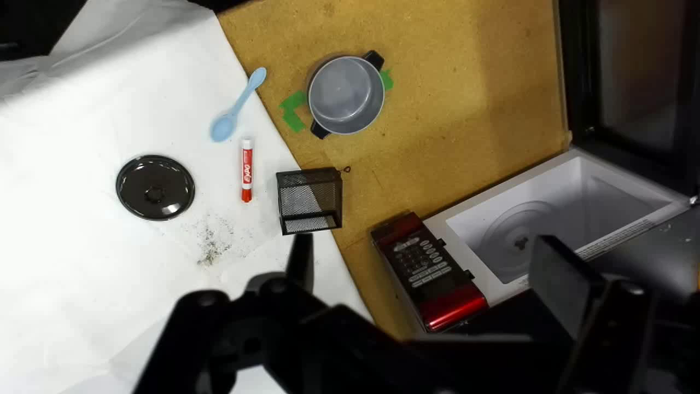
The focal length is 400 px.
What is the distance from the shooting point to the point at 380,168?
78.9 centimetres

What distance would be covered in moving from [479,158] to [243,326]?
797mm

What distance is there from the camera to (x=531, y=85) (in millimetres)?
788

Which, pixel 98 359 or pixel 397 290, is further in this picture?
pixel 98 359

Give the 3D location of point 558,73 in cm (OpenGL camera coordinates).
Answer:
(41.0, 24.7, -79.1)

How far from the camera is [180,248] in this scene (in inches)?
29.31

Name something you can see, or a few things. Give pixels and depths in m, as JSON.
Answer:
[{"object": "red marker", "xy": [247, 169], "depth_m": 0.694}, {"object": "turntable", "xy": [519, 241], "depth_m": 0.933}, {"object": "blue spoon", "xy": [239, 106], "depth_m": 0.651}, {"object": "black lid", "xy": [156, 187], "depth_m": 0.670}]

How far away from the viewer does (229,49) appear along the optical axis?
2.011ft

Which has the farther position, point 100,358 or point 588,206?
point 588,206

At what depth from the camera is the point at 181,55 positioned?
1.969 feet

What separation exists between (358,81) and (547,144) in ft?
1.490

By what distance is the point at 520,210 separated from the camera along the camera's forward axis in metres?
0.890

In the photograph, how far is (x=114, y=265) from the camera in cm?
72.8

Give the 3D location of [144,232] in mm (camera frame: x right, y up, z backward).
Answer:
(-365, -59, -712)

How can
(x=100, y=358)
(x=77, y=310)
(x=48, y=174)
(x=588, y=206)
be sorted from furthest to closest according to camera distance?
(x=588, y=206) → (x=100, y=358) → (x=77, y=310) → (x=48, y=174)

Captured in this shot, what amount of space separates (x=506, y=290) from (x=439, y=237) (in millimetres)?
176

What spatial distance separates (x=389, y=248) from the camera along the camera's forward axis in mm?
769

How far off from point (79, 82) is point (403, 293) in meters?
0.595
